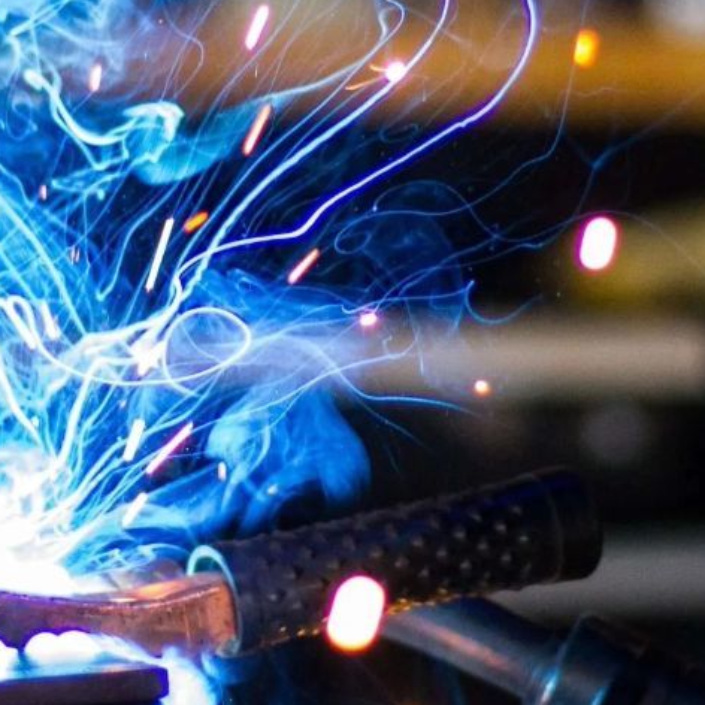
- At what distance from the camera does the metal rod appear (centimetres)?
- 71.5 cm
